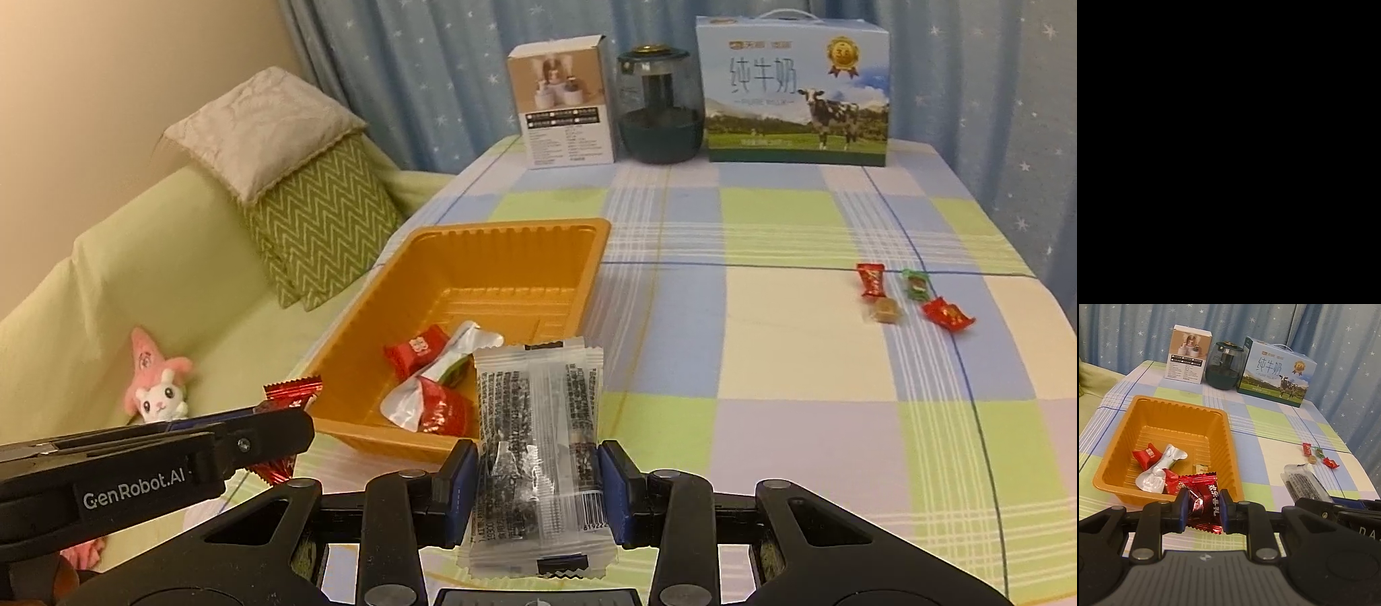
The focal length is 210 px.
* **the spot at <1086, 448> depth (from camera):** 35 cm
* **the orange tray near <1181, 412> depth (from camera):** 46 cm
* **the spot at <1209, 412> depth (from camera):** 47 cm
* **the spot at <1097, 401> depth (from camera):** 101 cm
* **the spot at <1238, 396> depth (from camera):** 74 cm
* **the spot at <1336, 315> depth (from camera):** 73 cm
